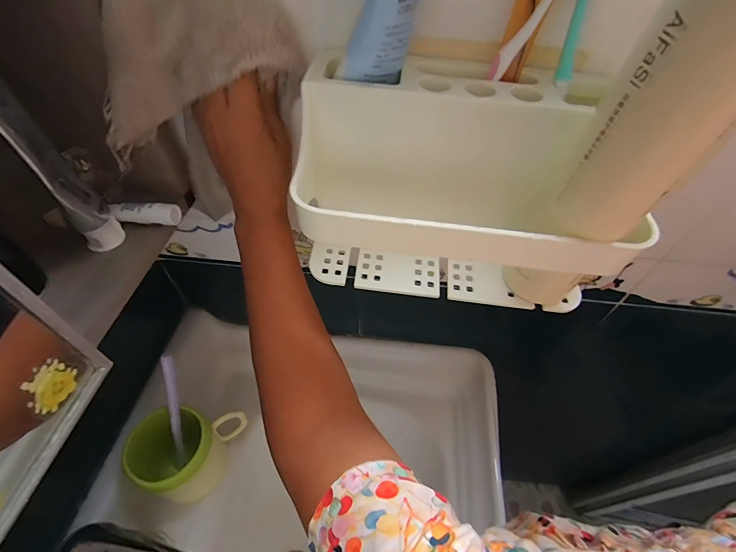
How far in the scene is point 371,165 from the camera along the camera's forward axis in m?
0.259

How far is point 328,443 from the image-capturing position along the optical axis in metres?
0.265

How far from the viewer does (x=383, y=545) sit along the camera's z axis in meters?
0.184

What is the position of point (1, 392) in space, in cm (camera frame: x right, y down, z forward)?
(-30.3, 9.6, 28.9)

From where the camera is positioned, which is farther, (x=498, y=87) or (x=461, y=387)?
(x=461, y=387)

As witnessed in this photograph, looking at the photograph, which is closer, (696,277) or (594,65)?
(594,65)

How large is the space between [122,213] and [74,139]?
7.9cm

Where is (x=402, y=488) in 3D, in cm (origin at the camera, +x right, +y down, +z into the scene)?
(2.1, 13.0, 21.4)

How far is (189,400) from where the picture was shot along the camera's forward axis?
1.623 feet

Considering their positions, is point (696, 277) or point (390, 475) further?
point (696, 277)

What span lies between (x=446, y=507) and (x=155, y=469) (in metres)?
0.369

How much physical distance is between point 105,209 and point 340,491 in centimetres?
26.9

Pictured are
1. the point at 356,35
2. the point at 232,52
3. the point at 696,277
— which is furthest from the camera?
the point at 696,277

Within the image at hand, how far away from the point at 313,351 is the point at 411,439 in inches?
12.23

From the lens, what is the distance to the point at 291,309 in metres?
0.290

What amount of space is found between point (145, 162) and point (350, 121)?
0.653ft

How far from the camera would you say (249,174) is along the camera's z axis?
0.280 meters

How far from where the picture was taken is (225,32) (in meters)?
0.229

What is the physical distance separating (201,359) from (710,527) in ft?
1.871

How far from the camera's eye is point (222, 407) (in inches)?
20.39

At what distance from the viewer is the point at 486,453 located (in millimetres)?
472

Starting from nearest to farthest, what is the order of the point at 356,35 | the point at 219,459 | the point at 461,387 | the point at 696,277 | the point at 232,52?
the point at 356,35 < the point at 232,52 < the point at 696,277 < the point at 219,459 < the point at 461,387

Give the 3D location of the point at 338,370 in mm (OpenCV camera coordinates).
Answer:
(-26, 81, 301)
